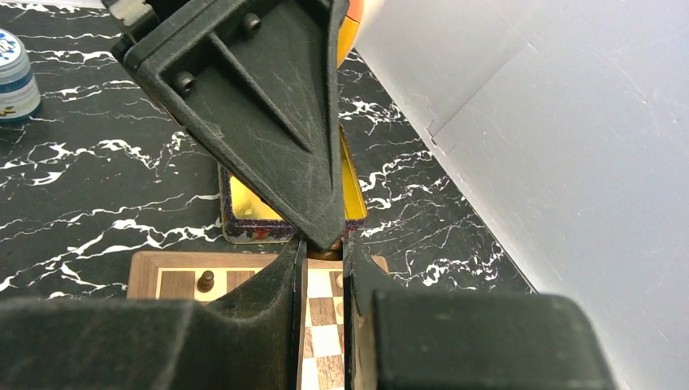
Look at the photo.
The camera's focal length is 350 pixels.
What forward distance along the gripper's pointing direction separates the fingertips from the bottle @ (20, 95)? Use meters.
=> 0.23 meters
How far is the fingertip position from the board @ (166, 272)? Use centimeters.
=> 26 centimeters
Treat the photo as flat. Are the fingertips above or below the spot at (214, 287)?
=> above
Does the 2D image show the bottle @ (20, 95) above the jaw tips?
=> yes
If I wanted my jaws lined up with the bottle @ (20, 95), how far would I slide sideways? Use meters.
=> left 0.32 meters
